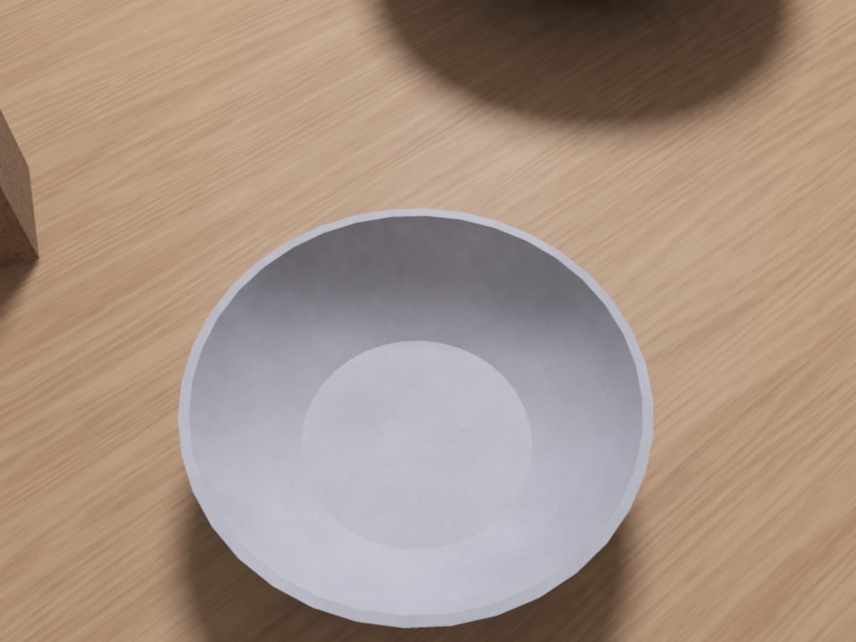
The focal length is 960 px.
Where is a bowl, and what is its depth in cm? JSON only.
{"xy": [415, 418], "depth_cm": 30.5}
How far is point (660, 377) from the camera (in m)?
0.319
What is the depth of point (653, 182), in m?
0.366
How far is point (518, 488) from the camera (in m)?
0.292
